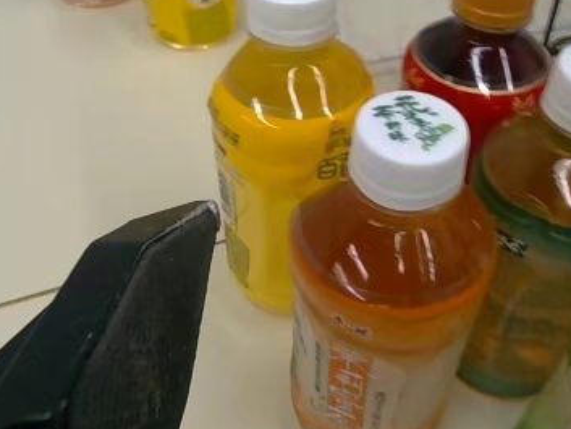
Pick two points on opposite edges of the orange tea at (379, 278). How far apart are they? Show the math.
Real span ≈ 5.7 cm
Edge pixels: (293, 278), (490, 280)
Span in the image = √((490 − 293)² + (280 − 278)²) = 197 px
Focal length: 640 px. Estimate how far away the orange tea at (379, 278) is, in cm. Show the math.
Depth = focal length × real span ÷ span in the image = 640 × 5.7 ÷ 197 = 18.5 cm
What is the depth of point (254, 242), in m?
0.26
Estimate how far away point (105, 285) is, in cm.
6.9
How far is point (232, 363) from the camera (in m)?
0.27
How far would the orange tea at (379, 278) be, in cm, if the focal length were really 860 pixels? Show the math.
Depth = focal length × real span ÷ span in the image = 860 × 5.7 ÷ 197 = 24.9 cm
